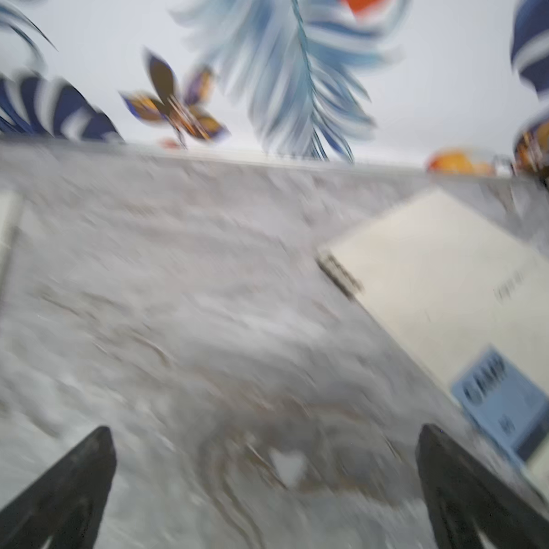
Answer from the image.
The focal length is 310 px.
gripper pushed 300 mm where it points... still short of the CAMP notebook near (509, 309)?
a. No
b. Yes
a. No
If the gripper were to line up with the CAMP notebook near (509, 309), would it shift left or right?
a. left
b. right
b. right
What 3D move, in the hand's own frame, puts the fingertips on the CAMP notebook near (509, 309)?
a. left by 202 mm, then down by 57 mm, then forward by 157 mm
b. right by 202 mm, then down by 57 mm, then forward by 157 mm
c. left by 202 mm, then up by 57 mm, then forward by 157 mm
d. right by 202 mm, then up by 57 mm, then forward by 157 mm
b. right by 202 mm, then down by 57 mm, then forward by 157 mm
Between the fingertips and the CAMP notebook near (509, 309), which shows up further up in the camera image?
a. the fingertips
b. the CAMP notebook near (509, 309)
b. the CAMP notebook near (509, 309)
